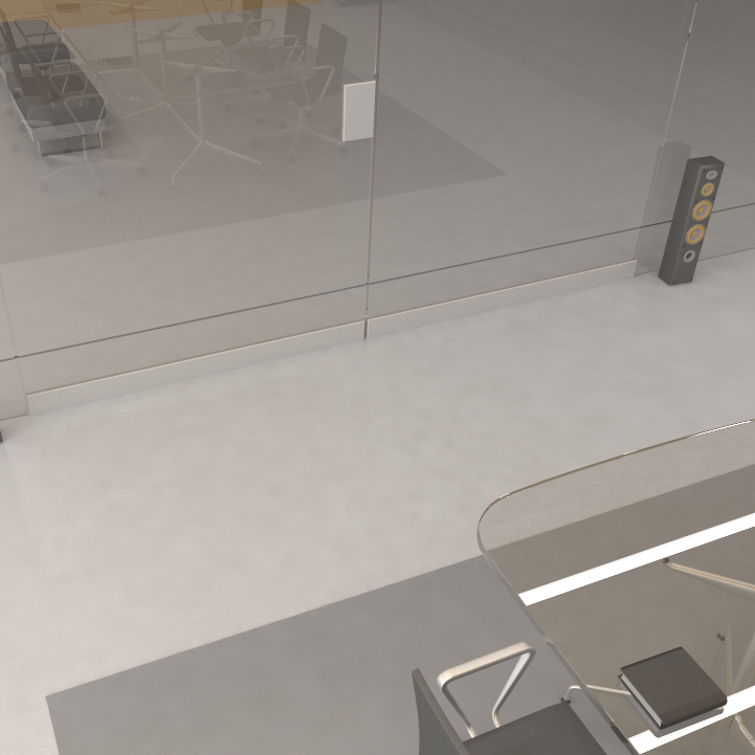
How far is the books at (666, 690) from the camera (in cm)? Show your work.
Edges: (650, 656), (693, 723)
Actual size ~ 18.7 cm
Size in the image = sqrt((693 - 650)**2 + (723 - 656)**2) = 80 px
Focal length ~ 930 px
Depth = focal length * actual size / size in the image = 930 * 18.7 / 80 = 217.4 cm
